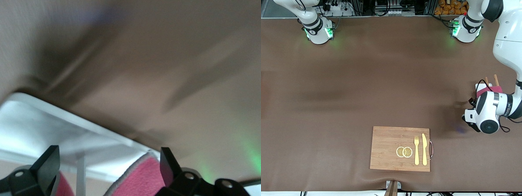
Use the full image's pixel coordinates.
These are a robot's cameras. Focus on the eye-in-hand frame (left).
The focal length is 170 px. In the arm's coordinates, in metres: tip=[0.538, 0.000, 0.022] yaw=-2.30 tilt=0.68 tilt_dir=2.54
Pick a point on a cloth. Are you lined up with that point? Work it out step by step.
Cloth: at (141, 178)
Where the gripper would land if lowered straight down: (108, 130)
Gap right in the picture: about 0.029 m
Gap up in the picture: about -0.021 m
Picture right, in the arm's axes = (cos(yaw), sin(yaw)) = (cos(-2.30), sin(-2.30)) = (-0.666, -0.746)
Picture up, in the arm's axes = (-sin(yaw), cos(yaw)) = (0.746, -0.666)
Move = gap right * picture right + gap up * picture up = 0.029 * (-0.666, -0.746) + (-0.021) * (0.746, -0.666) = (-0.035, -0.008) m
Target = tip + move = (0.538, 0.000) + (-0.035, -0.008) = (0.503, -0.008) m
Length of the move = sqrt((-0.035)^2 + (-0.008)^2) = 0.036 m
Lined up (within 0.02 m)? 0.036 >= 0.02, so no
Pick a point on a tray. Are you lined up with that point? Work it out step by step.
Tray: at (44, 121)
Where the gripper would land if lowered straight down: (108, 130)
Gap right in the picture: about -0.058 m
Gap up in the picture: about 0.029 m
Picture right, in the arm's axes = (cos(yaw), sin(yaw)) = (cos(-2.30), sin(-2.30)) = (-0.666, -0.746)
Picture up, in the arm's axes = (-sin(yaw), cos(yaw)) = (0.746, -0.666)
Move = gap right * picture right + gap up * picture up = -0.058 * (-0.666, -0.746) + 0.029 * (0.746, -0.666) = (0.060, 0.024) m
Target = tip + move = (0.538, 0.000) + (0.060, 0.024) = (0.598, 0.024) m
Length of the move = sqrt(0.060^2 + 0.024^2) = 0.065 m
Lined up (within 0.02 m)? 0.065 >= 0.02, so no
